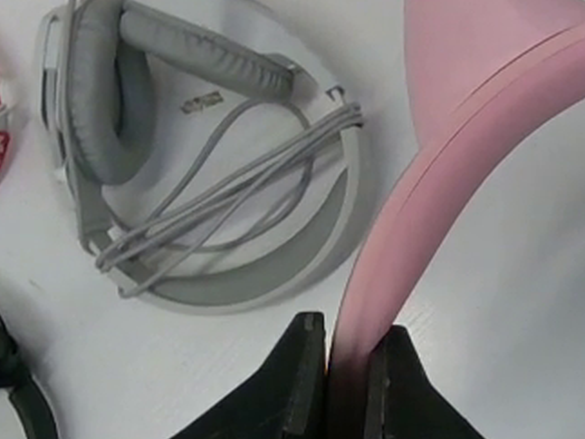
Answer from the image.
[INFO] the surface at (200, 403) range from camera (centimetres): 48.2
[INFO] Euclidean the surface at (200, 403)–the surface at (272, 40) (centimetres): 24.0
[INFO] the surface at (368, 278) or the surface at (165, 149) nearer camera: surface at (368, 278)
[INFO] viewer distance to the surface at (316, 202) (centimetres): 48.3
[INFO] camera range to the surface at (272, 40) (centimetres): 42.9
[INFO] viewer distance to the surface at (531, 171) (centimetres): 45.0
